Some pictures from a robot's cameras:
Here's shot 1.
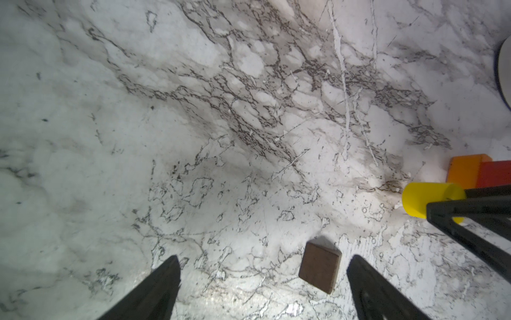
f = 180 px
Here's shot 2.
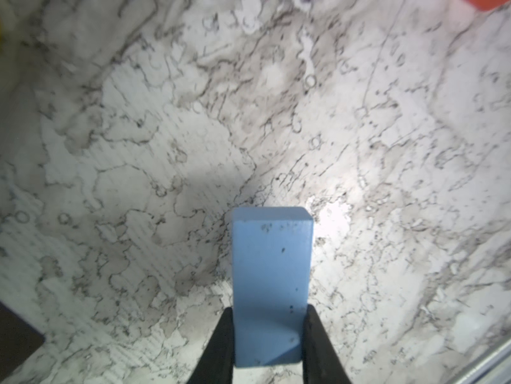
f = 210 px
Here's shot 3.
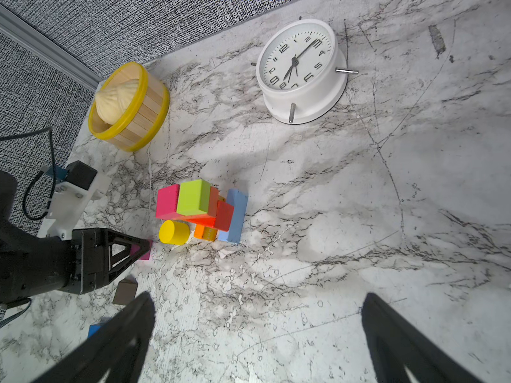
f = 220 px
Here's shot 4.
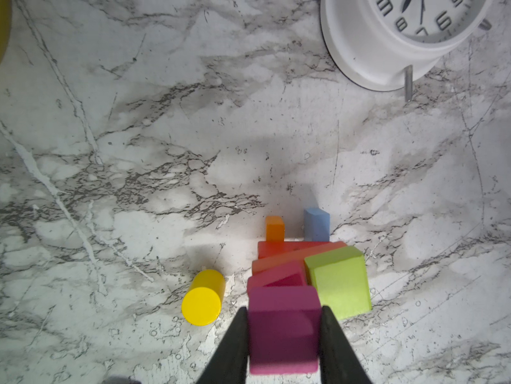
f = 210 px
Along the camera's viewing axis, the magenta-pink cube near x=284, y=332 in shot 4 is 8 cm out.
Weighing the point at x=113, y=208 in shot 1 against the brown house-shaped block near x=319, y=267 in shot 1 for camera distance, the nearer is the point at x=113, y=208 in shot 1.
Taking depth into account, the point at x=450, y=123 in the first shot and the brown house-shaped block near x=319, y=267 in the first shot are 23 cm apart.
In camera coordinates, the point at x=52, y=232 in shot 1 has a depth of 12 cm.
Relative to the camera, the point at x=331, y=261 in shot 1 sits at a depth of 15 cm.
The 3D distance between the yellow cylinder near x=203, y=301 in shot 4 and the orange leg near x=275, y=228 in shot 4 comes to 8 cm.
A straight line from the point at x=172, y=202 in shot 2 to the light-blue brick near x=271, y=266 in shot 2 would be 6 cm long.
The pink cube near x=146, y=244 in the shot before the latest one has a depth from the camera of 34 cm.
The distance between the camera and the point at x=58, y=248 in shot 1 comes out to 12 cm.
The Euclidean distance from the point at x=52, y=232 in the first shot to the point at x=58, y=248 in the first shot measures 1 cm.
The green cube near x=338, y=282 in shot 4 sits 11 cm from the camera.
